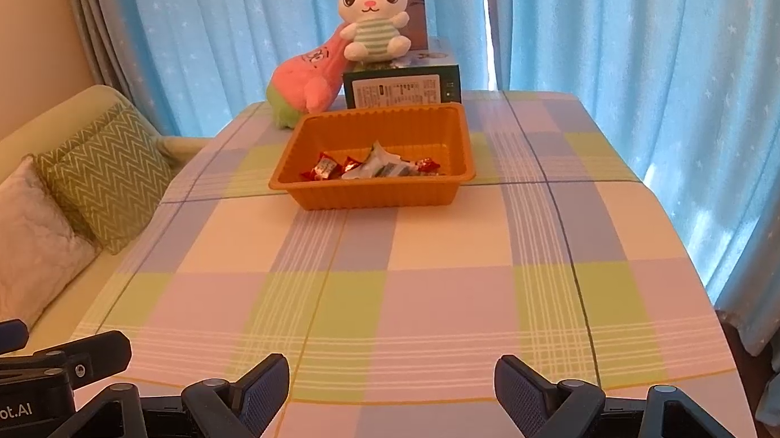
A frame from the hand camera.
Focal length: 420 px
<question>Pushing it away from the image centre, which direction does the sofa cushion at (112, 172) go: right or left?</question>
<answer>left</answer>
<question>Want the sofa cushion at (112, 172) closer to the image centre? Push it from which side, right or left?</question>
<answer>left</answer>
